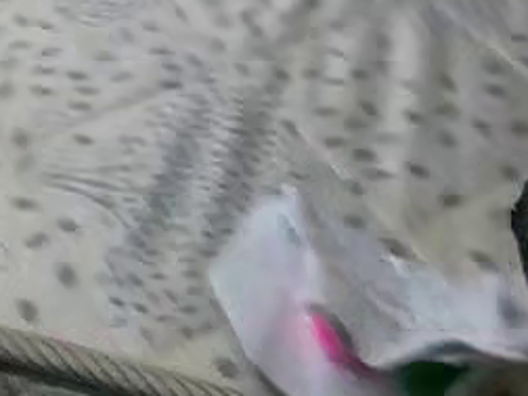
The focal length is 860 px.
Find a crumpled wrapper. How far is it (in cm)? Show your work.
Location: (374, 325)
Opposite edges: (223, 245), (481, 379)
Size in the image = √((481 − 223)² + (379 − 245)²) = 291 px
Actual size ≈ 8.5 cm
Distance = focal length × actual size ÷ size in the image = 860 × 8.5 ÷ 291 = 25.1 cm
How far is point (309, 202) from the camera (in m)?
0.273
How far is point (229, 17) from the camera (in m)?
0.365
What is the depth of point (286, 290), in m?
0.252
